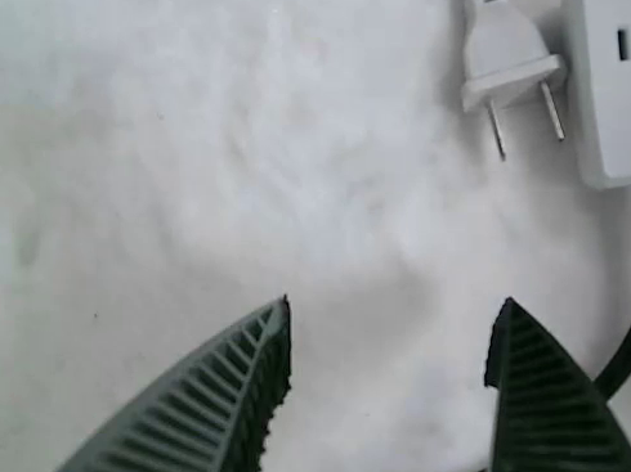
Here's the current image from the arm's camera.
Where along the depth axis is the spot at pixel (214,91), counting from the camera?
Approx. 142 mm.

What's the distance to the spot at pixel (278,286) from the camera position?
Approx. 142 mm.

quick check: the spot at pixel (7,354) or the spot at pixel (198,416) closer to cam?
The spot at pixel (198,416).

